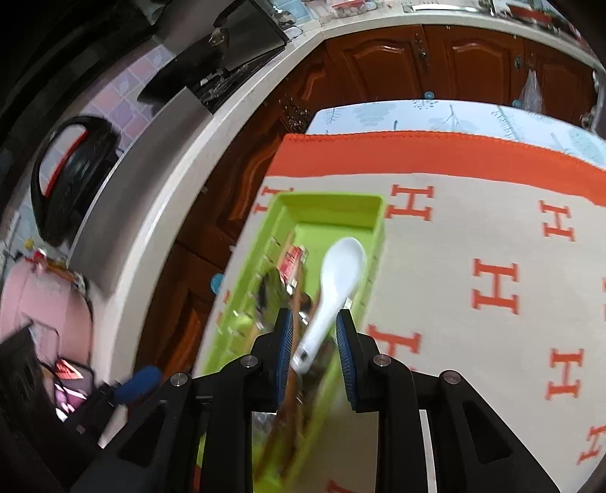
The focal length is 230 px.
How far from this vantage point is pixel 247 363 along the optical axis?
7.6cm

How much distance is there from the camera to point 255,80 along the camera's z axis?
0.35m

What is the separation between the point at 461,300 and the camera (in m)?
0.15

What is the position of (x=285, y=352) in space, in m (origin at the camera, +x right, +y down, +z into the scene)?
(-0.012, 0.037, 0.089)

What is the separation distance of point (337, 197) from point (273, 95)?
393 millimetres

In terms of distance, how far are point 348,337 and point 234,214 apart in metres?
0.35

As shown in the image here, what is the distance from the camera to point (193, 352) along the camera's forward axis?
0.33 metres

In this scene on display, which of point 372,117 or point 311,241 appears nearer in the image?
point 311,241

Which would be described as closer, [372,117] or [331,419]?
[331,419]

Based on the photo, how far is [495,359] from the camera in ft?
0.40

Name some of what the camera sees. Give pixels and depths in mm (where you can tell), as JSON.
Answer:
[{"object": "tray", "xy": [330, 200], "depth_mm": 189}, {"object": "white spoon", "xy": [337, 280]}]

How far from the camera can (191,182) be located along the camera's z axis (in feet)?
0.91

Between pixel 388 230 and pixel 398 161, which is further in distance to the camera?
pixel 398 161

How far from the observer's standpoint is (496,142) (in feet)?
0.61

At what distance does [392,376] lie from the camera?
6.8cm

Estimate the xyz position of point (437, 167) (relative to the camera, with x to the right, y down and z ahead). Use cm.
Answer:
(13.3, -10.0, 20.9)

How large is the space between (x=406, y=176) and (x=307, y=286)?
154 mm

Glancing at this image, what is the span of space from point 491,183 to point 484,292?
116 mm
